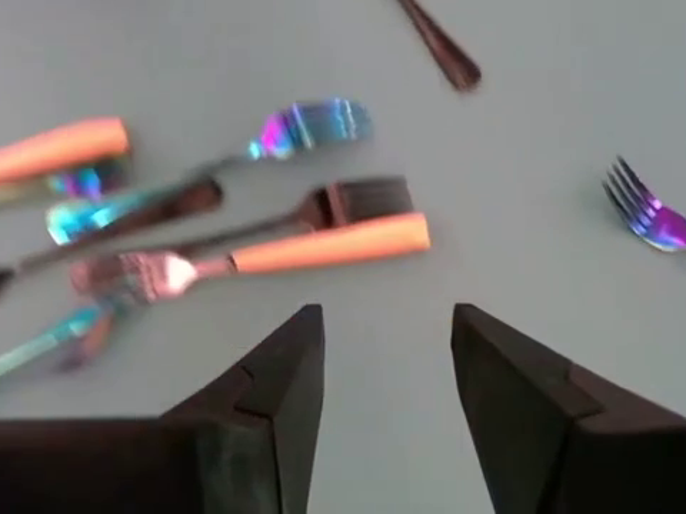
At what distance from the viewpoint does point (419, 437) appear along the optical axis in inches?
10.21

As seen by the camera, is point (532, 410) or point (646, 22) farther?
point (646, 22)

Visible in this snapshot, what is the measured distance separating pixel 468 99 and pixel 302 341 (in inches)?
9.81

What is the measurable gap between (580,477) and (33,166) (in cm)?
31.5

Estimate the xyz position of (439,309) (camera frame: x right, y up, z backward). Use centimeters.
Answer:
(5.6, -3.0, -27.0)

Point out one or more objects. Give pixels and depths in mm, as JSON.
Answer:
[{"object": "orange-handled fork", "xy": [312, 246], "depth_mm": 264}]

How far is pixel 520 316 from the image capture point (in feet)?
0.881

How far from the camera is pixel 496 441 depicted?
0.082 meters

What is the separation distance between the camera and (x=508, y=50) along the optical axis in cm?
29.4

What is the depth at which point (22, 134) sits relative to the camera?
0.291 meters

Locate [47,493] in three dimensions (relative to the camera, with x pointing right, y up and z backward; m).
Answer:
(-0.024, -0.019, -0.037)

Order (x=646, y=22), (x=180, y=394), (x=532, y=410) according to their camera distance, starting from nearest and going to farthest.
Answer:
(x=532, y=410) < (x=180, y=394) < (x=646, y=22)

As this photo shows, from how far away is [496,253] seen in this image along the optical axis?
0.900ft

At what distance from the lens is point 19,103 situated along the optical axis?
0.295 m

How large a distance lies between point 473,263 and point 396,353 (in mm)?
69

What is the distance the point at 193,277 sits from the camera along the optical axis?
0.271 m

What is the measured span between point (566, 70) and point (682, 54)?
73mm
